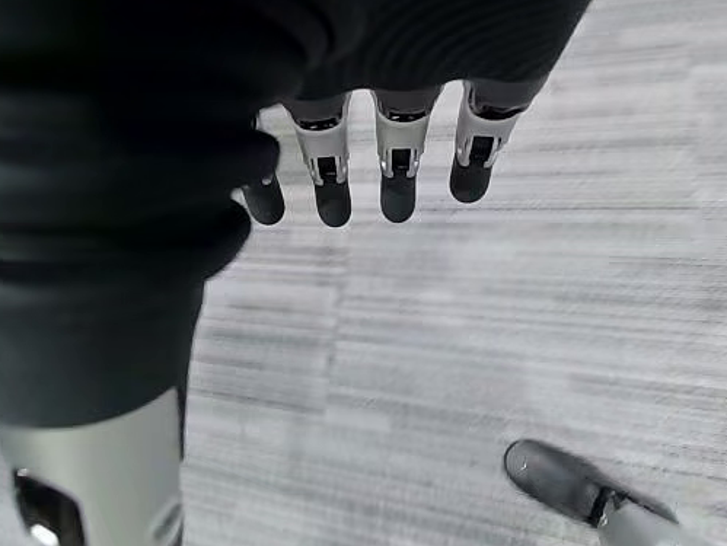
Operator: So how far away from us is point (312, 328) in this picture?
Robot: 0.689 metres from the camera.
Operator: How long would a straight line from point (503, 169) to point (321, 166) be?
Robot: Best guess: 0.551 metres.
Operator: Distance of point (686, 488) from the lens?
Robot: Somewhere near 0.533 metres.
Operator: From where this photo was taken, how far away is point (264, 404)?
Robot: Maybe 0.683 metres.
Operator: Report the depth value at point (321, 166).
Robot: Maybe 0.174 metres.
